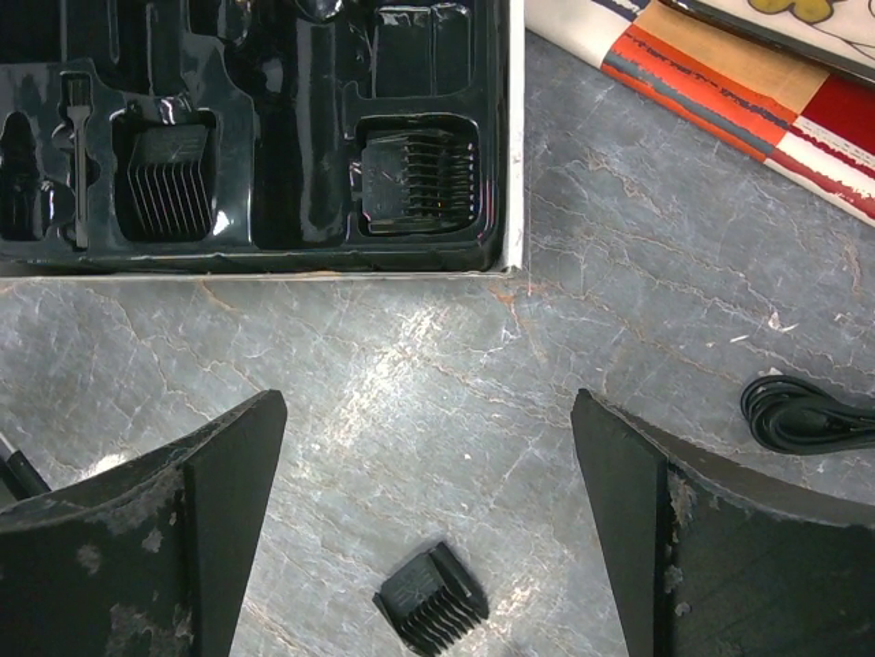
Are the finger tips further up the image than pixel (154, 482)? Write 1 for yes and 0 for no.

1

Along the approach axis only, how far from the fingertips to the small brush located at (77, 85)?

roughly 16.9 cm

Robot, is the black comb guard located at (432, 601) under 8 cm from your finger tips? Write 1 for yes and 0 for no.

0

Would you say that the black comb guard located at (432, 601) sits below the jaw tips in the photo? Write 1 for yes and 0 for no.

1

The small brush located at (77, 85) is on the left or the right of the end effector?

left

